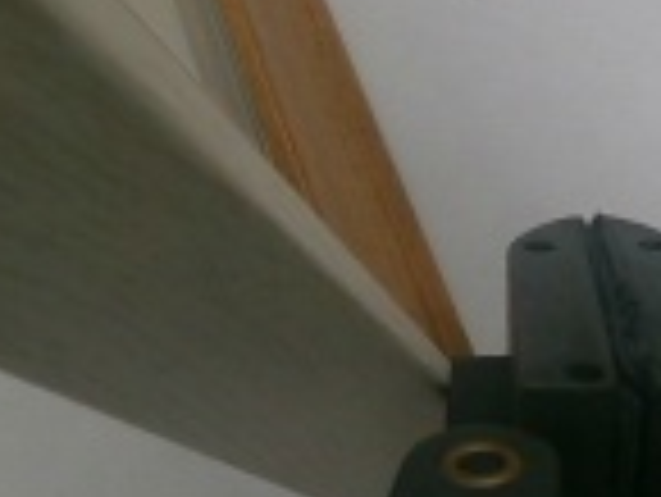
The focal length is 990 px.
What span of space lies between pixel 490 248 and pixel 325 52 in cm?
4.5

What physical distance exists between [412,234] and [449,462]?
63 mm

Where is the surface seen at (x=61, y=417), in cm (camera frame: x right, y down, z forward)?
(-3.3, 2.1, 13.2)

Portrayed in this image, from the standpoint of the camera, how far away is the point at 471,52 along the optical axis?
15.9 centimetres

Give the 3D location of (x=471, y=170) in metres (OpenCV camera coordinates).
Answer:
(0.021, -0.012, 0.148)

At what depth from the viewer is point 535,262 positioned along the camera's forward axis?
9.5 cm

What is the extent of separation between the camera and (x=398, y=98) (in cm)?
15.5

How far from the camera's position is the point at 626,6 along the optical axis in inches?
6.43

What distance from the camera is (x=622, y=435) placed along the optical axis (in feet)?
0.24

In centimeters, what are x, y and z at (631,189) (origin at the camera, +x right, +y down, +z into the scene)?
(4.5, -0.9, 14.5)

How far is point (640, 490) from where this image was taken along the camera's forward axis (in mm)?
75

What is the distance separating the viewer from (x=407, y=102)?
154 mm

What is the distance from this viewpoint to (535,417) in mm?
75

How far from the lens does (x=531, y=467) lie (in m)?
0.07
